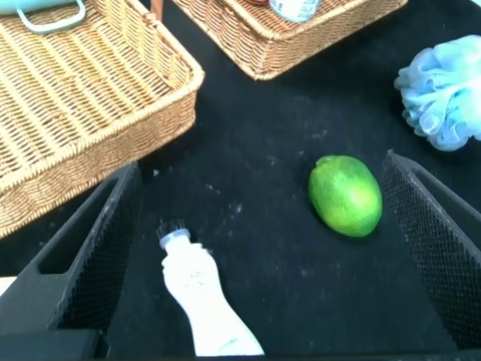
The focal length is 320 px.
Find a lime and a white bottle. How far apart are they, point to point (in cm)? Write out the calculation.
Lime: at (345, 194), depth ~ 29.2 cm
White bottle: at (222, 336), depth ~ 23.5 cm
Gap across the image ~ 14.8 cm
Depth gap = 29.2 - 23.5 = 5.7 cm
Total distance = sqrt(gap across the image**2 + depth gap**2) = sqrt(14.8**2 + 5.7**2) = 15.9 cm
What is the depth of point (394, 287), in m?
0.32
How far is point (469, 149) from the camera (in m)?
0.43
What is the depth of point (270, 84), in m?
0.41
